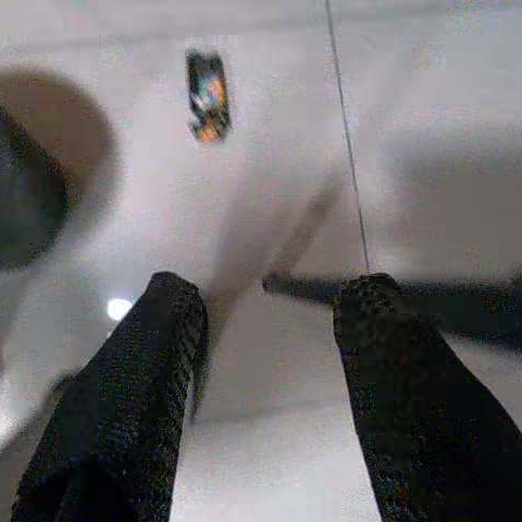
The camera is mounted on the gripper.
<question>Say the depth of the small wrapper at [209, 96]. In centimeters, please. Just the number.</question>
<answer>60.6</answer>
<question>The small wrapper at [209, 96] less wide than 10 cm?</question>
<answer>yes</answer>
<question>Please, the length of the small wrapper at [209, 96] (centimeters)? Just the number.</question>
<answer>12.6</answer>
